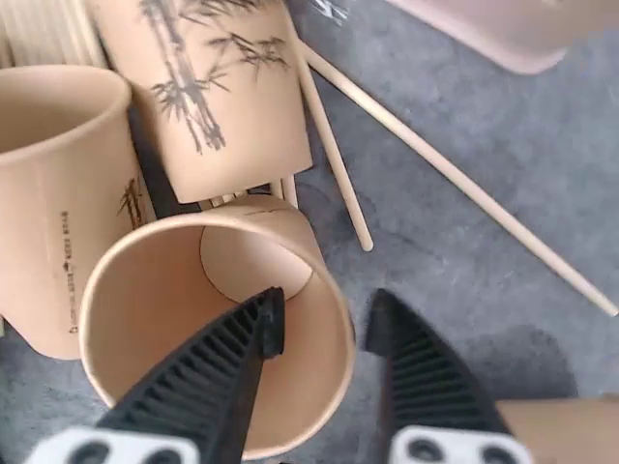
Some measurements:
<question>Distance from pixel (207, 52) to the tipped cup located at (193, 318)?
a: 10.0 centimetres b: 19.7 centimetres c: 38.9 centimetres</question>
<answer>a: 10.0 centimetres</answer>
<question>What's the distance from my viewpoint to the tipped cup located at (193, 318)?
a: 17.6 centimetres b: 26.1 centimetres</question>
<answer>a: 17.6 centimetres</answer>
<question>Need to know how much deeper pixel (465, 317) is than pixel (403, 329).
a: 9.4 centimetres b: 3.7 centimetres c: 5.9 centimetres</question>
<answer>a: 9.4 centimetres</answer>
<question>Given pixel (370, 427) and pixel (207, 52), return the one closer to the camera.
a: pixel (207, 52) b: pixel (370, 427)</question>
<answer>a: pixel (207, 52)</answer>
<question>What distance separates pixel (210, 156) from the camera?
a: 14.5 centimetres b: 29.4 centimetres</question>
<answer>a: 14.5 centimetres</answer>
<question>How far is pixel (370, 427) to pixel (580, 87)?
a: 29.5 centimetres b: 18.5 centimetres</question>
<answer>b: 18.5 centimetres</answer>
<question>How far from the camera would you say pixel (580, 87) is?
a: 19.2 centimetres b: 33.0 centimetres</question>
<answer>a: 19.2 centimetres</answer>
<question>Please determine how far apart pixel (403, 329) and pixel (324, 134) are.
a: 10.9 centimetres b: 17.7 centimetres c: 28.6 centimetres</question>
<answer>a: 10.9 centimetres</answer>
